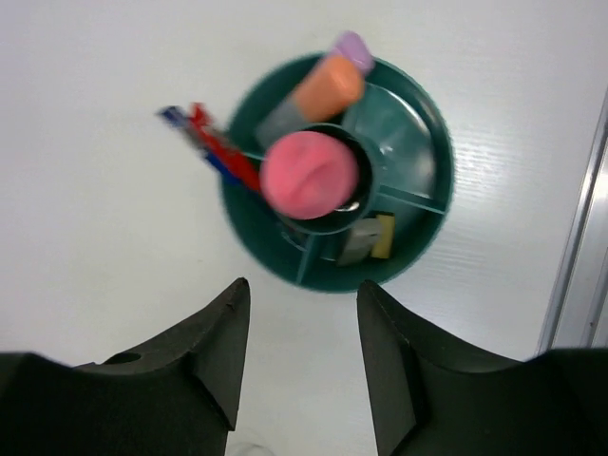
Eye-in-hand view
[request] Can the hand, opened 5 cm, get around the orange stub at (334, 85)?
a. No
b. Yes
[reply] b.
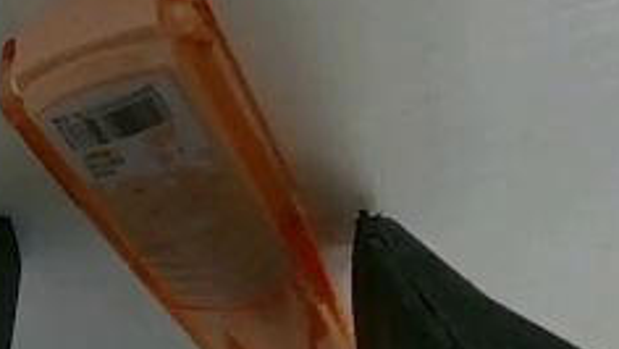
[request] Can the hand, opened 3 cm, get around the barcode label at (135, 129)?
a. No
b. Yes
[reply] b.
